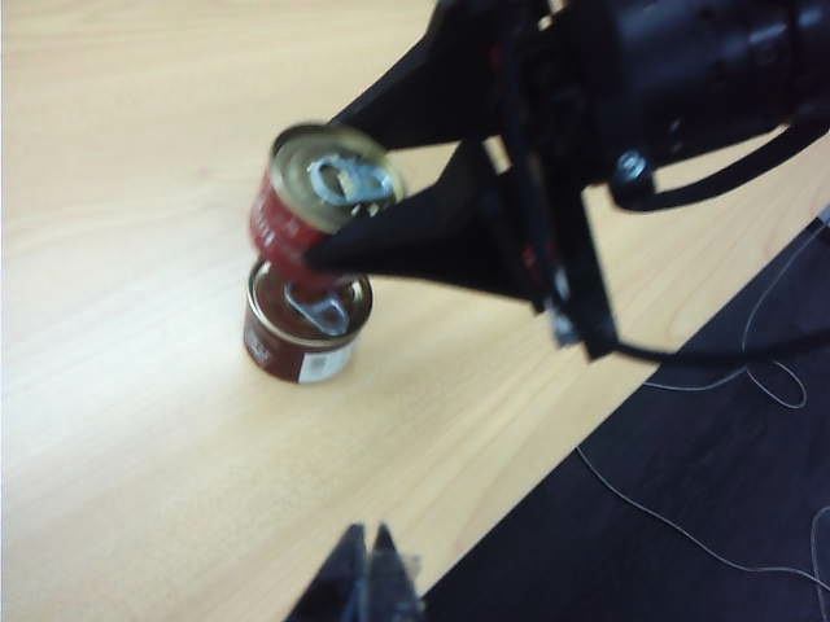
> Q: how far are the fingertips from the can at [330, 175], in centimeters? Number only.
15.4
